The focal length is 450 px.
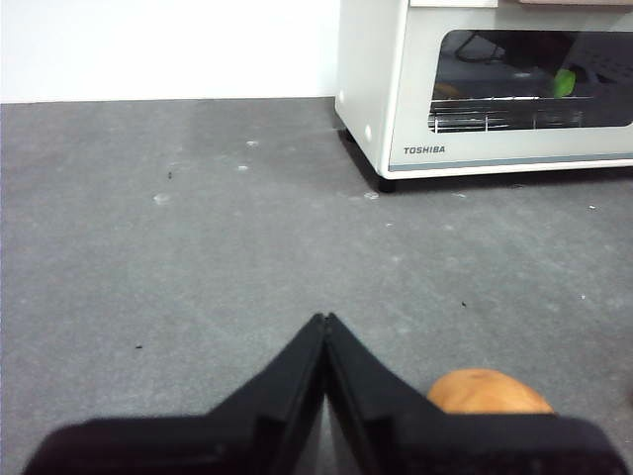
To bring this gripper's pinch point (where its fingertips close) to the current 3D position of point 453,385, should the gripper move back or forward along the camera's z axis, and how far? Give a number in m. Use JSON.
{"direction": "forward", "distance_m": 0.081}

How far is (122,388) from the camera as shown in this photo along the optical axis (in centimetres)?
25.6

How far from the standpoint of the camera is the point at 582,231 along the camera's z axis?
1.360 feet

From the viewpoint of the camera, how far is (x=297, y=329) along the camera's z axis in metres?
0.30

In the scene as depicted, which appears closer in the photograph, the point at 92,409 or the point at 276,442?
the point at 276,442

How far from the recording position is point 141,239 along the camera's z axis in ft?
1.24

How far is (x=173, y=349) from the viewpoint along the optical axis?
280 mm

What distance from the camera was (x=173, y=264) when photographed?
351mm

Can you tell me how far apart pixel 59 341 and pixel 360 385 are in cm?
26.2

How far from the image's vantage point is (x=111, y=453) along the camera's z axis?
5.2 centimetres

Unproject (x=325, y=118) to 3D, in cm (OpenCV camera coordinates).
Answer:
(0.3, -17.5, 65.5)

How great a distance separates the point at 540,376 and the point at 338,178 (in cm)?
28.6

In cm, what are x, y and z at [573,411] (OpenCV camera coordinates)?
(13.9, 9.7, 25.3)

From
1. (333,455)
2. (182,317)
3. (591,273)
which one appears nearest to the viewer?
(333,455)

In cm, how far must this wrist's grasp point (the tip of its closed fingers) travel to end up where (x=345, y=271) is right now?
22.9

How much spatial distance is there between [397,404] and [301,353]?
2.9 cm

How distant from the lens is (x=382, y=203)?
447mm

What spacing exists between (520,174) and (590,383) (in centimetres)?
29.6

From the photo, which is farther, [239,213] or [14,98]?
[14,98]

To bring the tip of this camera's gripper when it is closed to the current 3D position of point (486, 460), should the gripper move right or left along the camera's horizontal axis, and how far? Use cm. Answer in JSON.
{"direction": "right", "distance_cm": 1.7}

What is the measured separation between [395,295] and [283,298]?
82 mm

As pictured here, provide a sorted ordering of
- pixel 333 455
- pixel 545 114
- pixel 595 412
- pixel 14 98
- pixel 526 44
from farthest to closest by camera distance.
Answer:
pixel 14 98
pixel 545 114
pixel 526 44
pixel 595 412
pixel 333 455

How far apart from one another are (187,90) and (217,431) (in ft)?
2.36

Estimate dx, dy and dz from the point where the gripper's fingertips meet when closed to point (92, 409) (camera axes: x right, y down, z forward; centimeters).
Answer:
(-12.6, 6.3, 12.0)

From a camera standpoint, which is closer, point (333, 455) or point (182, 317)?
point (333, 455)

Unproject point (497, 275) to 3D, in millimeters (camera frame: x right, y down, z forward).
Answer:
(137, 30, 355)

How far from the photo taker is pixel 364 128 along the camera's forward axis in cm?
46.7
